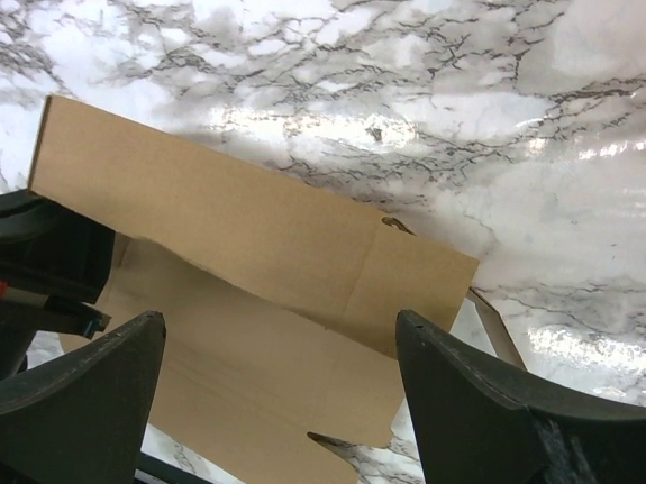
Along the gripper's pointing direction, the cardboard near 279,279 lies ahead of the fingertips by 3.1cm.
